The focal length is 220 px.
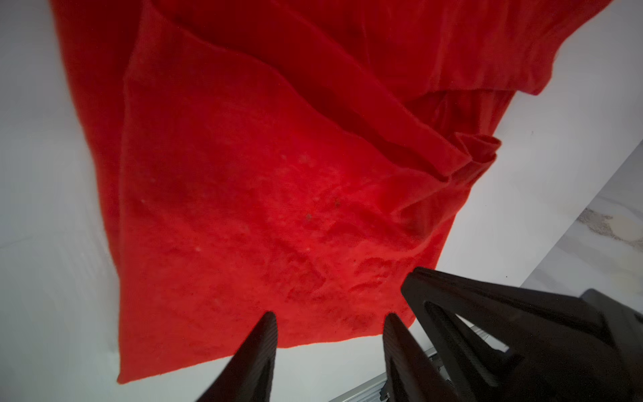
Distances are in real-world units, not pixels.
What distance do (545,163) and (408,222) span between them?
23.2 centimetres

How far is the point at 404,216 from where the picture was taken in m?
0.156

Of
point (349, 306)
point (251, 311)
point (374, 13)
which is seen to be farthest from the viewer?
point (349, 306)

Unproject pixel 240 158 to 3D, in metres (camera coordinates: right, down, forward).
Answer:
(-0.039, -0.018, 0.106)

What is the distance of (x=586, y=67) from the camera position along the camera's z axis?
0.199m

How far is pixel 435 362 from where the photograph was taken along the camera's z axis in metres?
0.366

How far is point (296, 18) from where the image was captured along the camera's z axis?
8.9cm

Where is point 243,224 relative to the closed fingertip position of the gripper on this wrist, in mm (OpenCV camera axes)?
(-42, -38, 24)

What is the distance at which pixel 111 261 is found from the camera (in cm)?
11.1

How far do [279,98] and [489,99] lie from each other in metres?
0.143

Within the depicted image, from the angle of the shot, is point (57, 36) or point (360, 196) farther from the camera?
point (360, 196)

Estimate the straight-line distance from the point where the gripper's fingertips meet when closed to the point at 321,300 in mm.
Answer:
79

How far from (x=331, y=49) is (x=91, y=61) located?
8.7 cm

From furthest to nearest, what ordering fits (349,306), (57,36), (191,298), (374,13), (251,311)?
(349,306), (251,311), (191,298), (374,13), (57,36)

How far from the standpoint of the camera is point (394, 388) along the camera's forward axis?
0.081 m

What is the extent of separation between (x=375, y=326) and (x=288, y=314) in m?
0.100

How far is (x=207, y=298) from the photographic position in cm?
13.2

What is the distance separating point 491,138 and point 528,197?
21.0 centimetres

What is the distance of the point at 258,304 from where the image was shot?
149 mm

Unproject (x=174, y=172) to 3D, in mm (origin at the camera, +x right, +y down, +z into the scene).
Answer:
(-65, -11, 98)

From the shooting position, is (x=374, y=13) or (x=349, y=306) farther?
(x=349, y=306)

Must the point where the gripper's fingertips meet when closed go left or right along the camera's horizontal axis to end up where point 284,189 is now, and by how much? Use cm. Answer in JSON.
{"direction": "left", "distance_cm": 2.0}

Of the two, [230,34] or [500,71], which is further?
[500,71]

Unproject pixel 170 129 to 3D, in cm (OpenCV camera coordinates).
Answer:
(-6.2, -2.7, 9.1)

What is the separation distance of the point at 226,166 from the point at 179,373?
17.1cm

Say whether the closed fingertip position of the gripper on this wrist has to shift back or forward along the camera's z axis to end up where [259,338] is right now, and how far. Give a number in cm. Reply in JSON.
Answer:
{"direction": "back", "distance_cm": 1.8}

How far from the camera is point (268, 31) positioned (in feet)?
0.294
